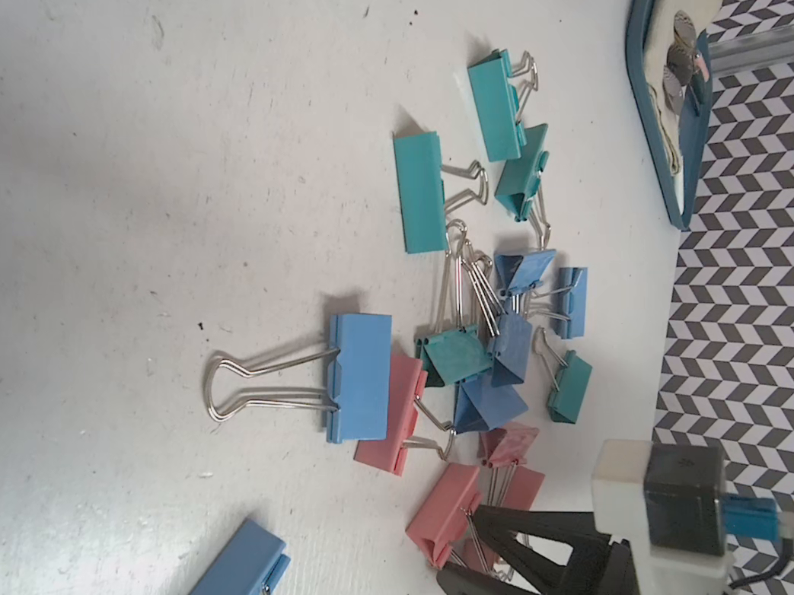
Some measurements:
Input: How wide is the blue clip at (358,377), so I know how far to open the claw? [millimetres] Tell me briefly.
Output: Best guess: 28 mm.
